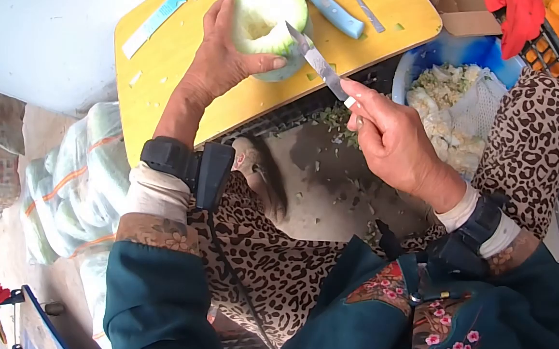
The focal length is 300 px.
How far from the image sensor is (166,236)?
0.254 metres

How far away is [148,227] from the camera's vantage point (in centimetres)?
24.9

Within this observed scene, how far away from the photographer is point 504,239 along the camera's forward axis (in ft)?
0.796

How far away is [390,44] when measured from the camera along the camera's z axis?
0.394m

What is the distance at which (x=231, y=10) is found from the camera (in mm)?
325

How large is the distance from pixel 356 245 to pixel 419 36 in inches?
13.19

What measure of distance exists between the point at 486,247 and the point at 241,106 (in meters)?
0.388

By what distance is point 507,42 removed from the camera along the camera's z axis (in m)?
0.417

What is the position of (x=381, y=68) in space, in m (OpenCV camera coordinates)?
(0.209, -0.220, 0.562)

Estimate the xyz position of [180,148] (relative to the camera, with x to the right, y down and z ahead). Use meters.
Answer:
(-0.098, -0.024, 0.283)

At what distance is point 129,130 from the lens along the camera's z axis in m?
0.509

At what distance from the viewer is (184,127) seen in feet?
0.951

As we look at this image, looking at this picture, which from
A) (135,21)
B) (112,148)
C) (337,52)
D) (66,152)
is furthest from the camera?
(66,152)

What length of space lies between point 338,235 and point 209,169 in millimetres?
465

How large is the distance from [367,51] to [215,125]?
10.40 inches

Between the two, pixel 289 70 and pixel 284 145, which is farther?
pixel 284 145

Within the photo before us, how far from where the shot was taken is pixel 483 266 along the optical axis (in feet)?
0.829

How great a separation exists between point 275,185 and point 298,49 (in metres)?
0.429

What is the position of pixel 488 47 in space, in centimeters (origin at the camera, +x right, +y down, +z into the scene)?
(49.2, -29.6, 52.6)

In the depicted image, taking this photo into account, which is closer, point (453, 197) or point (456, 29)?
point (453, 197)

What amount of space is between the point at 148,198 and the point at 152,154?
0.043 metres

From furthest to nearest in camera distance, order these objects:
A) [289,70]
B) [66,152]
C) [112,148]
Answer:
[66,152] → [112,148] → [289,70]

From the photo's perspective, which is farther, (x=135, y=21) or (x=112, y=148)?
(x=112, y=148)
